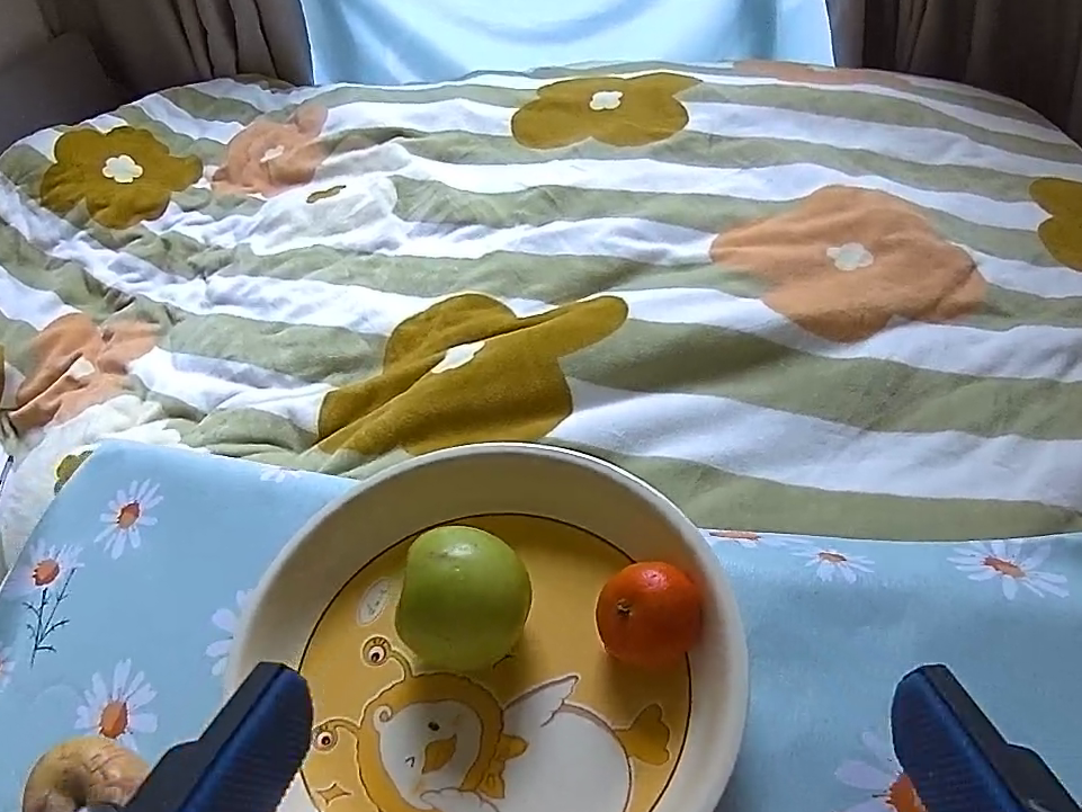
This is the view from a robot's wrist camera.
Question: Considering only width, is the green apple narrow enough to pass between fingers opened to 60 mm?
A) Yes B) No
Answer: A) Yes

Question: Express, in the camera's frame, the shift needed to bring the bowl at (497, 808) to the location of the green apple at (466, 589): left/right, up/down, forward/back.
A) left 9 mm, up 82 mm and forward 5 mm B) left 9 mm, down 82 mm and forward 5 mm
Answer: A) left 9 mm, up 82 mm and forward 5 mm

